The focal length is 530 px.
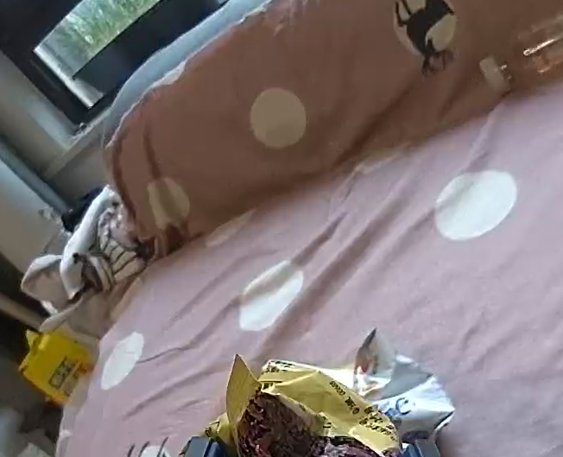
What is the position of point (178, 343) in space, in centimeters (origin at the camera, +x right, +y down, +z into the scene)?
(-10.4, 11.3, 51.6)

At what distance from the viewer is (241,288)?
0.521 m

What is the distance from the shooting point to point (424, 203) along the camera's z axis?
43.7 cm

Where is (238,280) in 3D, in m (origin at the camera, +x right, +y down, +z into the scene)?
(-0.043, 0.052, 0.535)

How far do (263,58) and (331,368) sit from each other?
1.259 ft

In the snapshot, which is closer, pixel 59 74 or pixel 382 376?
pixel 382 376

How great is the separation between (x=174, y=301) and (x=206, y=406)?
180mm

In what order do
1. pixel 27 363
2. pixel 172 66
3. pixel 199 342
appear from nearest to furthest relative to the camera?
pixel 199 342, pixel 172 66, pixel 27 363

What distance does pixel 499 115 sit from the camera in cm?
46.5

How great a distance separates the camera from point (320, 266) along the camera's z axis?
0.462 m

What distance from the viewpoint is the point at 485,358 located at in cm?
29.5

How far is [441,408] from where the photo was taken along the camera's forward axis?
240 mm

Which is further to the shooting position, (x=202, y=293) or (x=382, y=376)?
(x=202, y=293)

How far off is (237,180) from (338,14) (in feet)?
0.792

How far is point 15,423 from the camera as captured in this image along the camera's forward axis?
166.4 centimetres

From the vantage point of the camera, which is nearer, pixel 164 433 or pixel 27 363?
pixel 164 433

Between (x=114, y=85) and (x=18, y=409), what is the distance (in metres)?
1.162

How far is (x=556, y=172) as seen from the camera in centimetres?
36.6

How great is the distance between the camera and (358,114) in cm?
59.5

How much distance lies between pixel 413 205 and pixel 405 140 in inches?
5.12

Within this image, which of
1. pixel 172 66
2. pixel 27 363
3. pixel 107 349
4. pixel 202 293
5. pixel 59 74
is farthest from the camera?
pixel 59 74

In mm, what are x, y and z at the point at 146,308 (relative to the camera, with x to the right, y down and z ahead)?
(-161, 92, 615)

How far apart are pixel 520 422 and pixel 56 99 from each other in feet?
4.716
